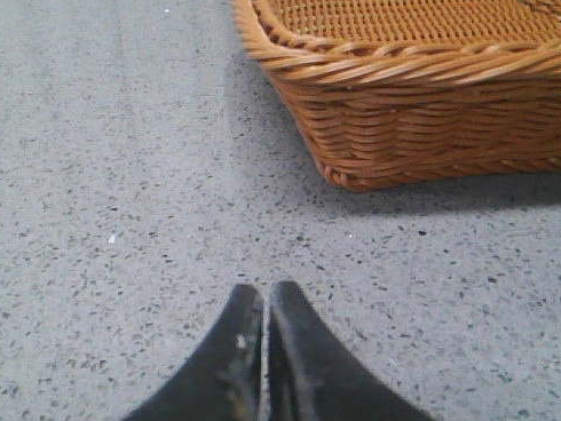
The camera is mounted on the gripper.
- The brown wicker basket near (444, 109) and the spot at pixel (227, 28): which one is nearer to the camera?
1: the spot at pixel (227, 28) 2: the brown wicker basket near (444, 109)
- 2
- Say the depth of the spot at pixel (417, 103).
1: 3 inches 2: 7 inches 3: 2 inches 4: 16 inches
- 2
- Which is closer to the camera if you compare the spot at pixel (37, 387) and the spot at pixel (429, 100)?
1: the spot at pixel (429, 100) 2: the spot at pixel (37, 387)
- 2
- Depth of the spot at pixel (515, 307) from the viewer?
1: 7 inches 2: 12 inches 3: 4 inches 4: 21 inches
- 1
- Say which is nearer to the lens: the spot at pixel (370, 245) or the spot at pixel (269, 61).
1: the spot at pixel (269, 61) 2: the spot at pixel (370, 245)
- 1
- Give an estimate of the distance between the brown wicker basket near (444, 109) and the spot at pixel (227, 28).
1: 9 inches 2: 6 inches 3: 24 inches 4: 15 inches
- 1
